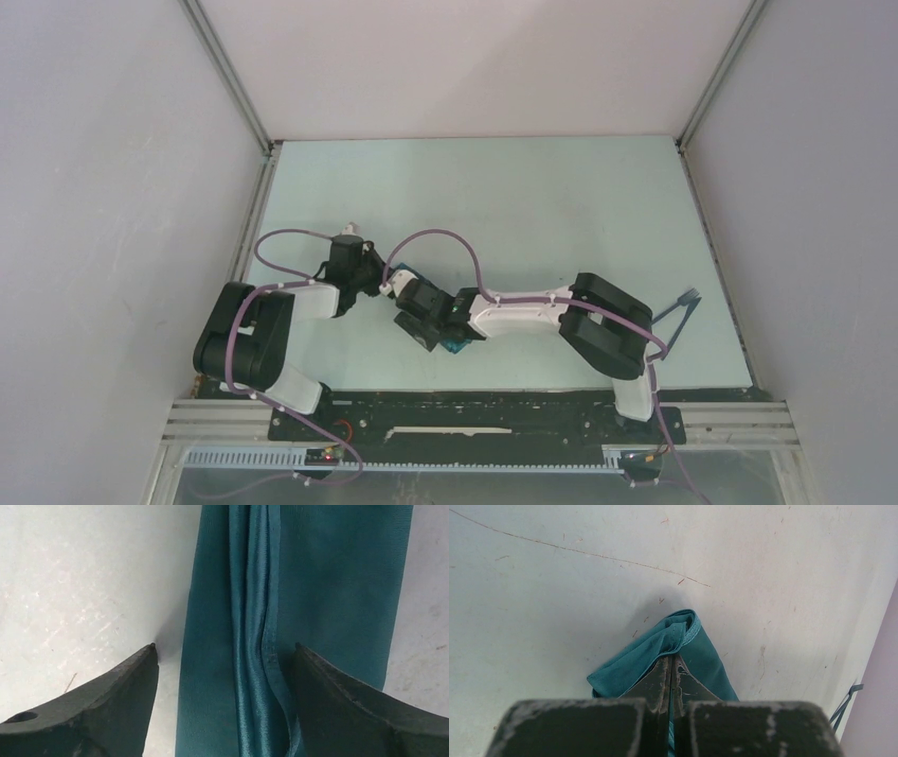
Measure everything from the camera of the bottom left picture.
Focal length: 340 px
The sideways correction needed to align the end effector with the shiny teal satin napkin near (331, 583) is 5 cm to the right.
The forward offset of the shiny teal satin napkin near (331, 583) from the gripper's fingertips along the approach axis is 3 cm.
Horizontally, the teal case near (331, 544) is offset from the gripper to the right.
